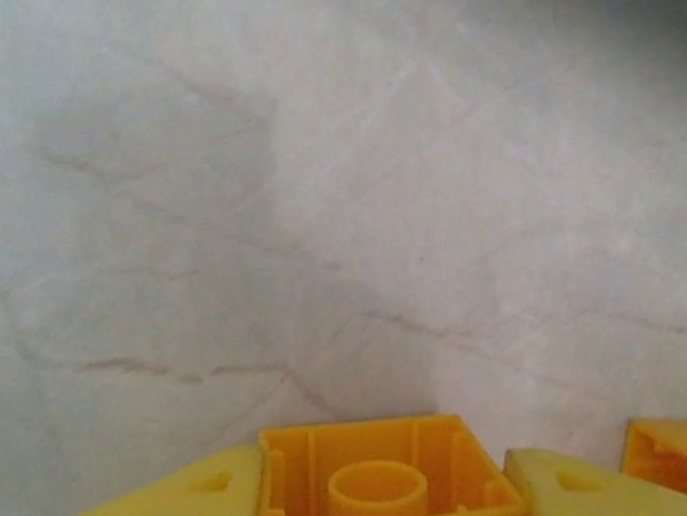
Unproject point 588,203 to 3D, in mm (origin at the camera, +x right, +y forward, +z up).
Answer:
(42, 113, 9)

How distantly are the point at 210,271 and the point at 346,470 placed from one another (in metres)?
0.034

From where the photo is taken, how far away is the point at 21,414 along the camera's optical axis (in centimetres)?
9.6

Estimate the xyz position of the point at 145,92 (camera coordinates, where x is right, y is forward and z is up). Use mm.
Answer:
(-27, 94, 23)

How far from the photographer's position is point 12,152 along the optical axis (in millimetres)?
91

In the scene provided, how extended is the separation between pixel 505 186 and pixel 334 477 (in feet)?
0.174

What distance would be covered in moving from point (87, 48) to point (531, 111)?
67mm

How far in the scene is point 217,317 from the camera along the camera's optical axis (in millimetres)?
100

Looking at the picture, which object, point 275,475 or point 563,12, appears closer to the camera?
point 275,475

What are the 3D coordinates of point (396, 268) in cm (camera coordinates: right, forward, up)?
(0.8, 10.6, -0.2)

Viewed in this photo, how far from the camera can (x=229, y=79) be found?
0.096 meters

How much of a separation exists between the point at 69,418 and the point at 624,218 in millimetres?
95

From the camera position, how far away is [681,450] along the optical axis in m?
0.108

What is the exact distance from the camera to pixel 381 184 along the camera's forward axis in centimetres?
10.3

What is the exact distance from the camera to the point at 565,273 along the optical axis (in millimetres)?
113

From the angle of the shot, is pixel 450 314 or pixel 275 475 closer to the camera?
pixel 275 475

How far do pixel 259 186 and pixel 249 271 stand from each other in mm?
13

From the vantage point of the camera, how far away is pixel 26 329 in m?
0.094

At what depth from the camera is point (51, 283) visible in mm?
94
